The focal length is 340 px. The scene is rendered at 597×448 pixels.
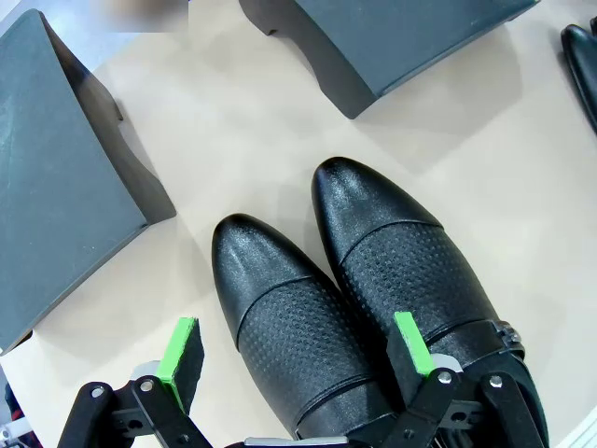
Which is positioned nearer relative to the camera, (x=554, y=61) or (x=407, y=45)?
(x=407, y=45)

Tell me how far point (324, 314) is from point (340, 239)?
50mm

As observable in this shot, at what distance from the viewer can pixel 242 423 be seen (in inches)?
9.50

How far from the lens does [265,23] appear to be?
0.269 m

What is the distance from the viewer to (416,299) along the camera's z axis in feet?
0.590

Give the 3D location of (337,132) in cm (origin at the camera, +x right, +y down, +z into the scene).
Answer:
(3.2, -7.9, 26.6)

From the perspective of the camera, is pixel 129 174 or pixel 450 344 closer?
pixel 450 344

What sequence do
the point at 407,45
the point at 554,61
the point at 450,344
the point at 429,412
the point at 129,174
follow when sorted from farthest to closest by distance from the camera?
the point at 554,61 → the point at 129,174 → the point at 407,45 → the point at 450,344 → the point at 429,412

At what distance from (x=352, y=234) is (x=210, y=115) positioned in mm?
167

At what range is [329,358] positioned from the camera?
0.571 ft

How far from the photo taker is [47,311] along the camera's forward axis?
208 mm

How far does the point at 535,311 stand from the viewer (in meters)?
0.230

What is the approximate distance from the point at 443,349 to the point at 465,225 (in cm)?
12.6

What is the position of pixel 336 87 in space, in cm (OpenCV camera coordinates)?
(3.0, -10.9, 24.5)

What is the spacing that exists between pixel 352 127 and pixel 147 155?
7.13 inches

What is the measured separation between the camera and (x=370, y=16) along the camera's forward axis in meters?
0.199

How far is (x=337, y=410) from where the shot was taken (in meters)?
0.155

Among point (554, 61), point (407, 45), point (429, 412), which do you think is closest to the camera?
point (429, 412)

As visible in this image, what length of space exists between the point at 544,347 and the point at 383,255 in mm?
183

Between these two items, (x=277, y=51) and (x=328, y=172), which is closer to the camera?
(x=328, y=172)

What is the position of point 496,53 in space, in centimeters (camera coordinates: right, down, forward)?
(19.6, -17.3, 26.2)

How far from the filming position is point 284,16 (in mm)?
229

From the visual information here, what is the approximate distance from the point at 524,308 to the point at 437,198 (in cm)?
12.1
